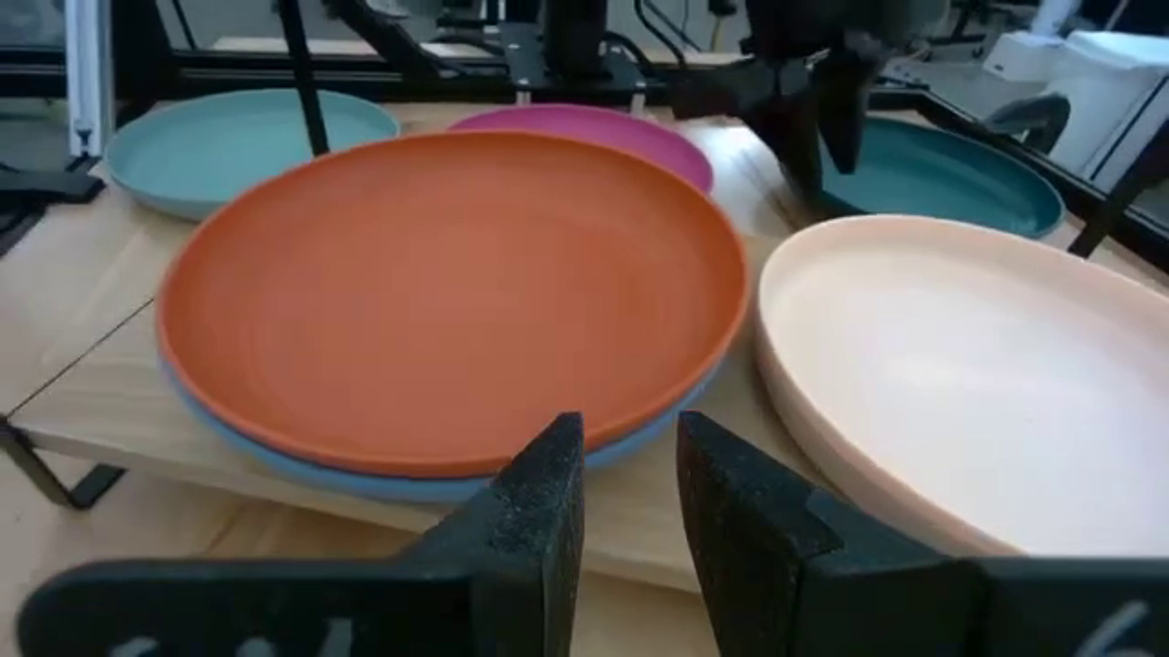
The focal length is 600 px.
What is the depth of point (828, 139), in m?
0.395
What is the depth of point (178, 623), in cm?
3.7
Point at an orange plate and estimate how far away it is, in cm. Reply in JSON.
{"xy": [459, 294], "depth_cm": 23.4}
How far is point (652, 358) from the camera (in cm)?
20.4
